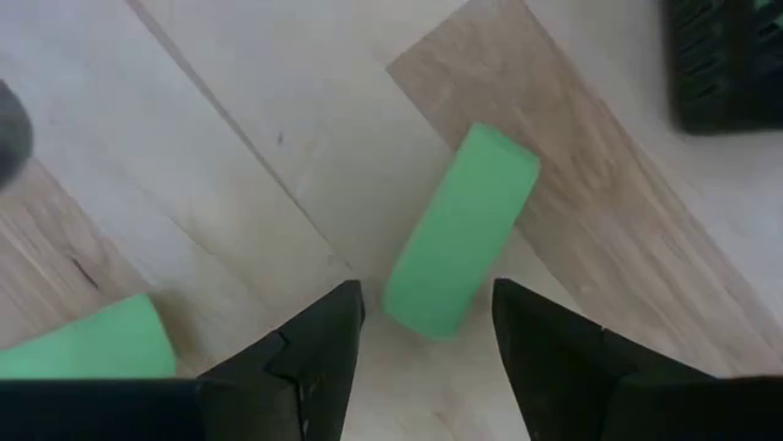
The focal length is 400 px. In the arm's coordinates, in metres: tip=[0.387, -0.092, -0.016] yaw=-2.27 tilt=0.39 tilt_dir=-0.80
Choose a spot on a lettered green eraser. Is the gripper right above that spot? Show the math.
Lettered green eraser: pixel (458, 239)
Going straight down, the gripper lands at: (430, 293)
Gap right in the image ≈ 0.006 m
Gap up in the image ≈ 0.015 m
Image right, in the arm's axes = (cos(yaw), sin(yaw)) = (cos(-2.27), sin(-2.27)) = (-0.644, -0.765)
Image up, in the arm's axes = (-sin(yaw), cos(yaw)) = (0.765, -0.644)
Move = gap right * image right + gap up * image up = 0.006 * (-0.644, -0.765) + 0.015 * (0.765, -0.644) = (0.008, -0.014) m
New position = tip + move = (0.387, -0.092) + (0.008, -0.014) = (0.395, -0.106) m
Distance to move = sqrt(0.008^2 + (-0.014)^2) = 0.016 m
Lined up (within 0.02 m)? 0.016 < 0.02, so yes
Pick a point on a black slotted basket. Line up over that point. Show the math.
Black slotted basket: pixel (724, 31)
Going straight down, the gripper lands at: (430, 293)
Gap right in the image ≈ 0.069 m
Gap up in the image ≈ 0.064 m
Image right, in the arm's axes = (cos(yaw), sin(yaw)) = (cos(-2.27), sin(-2.27)) = (-0.644, -0.765)
Image up, in the arm's axes = (-sin(yaw), cos(yaw)) = (0.765, -0.644)
Move = gap right * image right + gap up * image up = 0.069 * (-0.644, -0.765) + 0.064 * (0.765, -0.644) = (0.005, -0.094) m
New position = tip + move = (0.387, -0.092) + (0.005, -0.094) = (0.392, -0.186) m
Distance to move = sqrt(0.005^2 + (-0.094)^2) = 0.094 m
Lined up before moving (within 0.02 m)? 0.094 >= 0.02, so no
